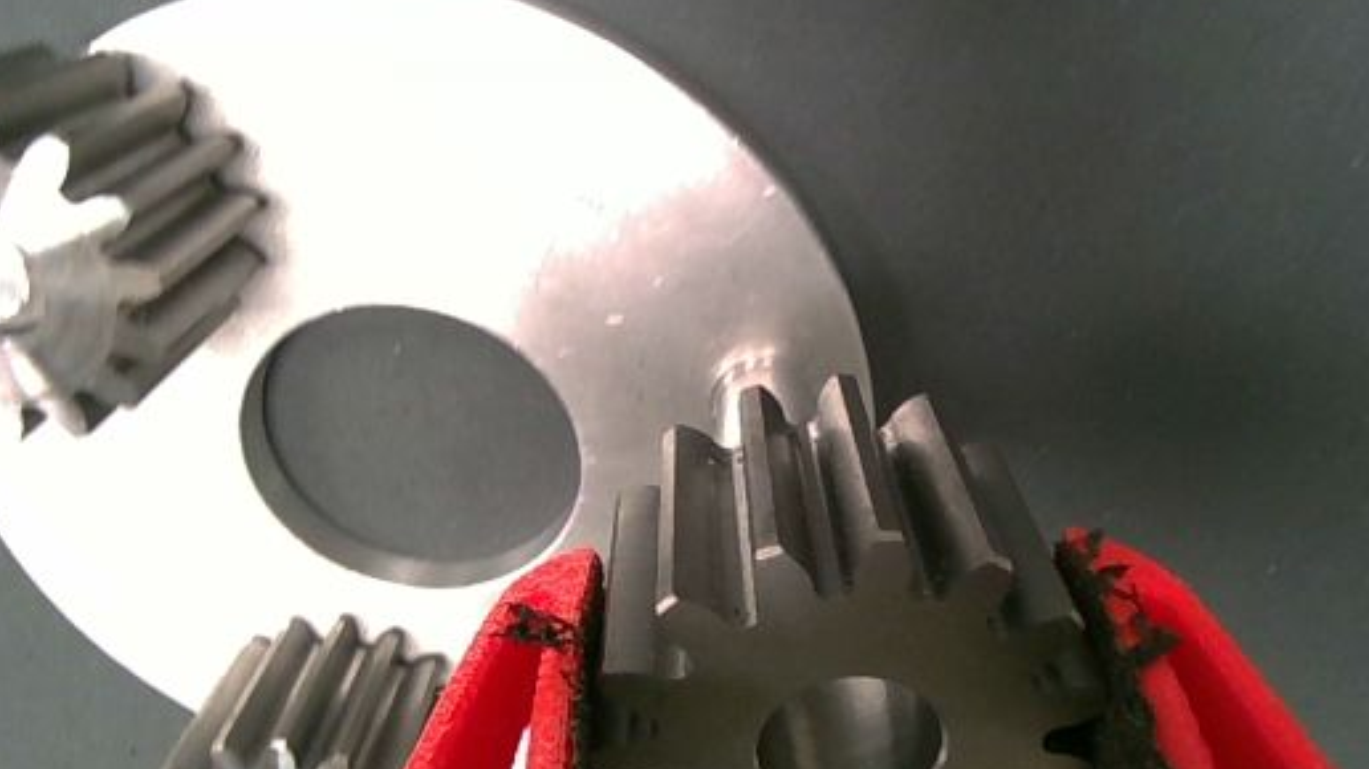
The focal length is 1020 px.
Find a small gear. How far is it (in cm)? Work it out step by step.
Position in the image: (847, 661)
Opposite edges: (608, 633), (1089, 663)
Span in pixels = √((1089 − 608)² + (663 − 633)²) = 482 px
Physical span ≈ 3.9 cm
Depth = focal length × physical span / span in pixels = 1020 × 3.9 / 482 = 8.3 cm
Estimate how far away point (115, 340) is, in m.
0.114
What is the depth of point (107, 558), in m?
0.163
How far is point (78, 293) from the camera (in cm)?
11.2
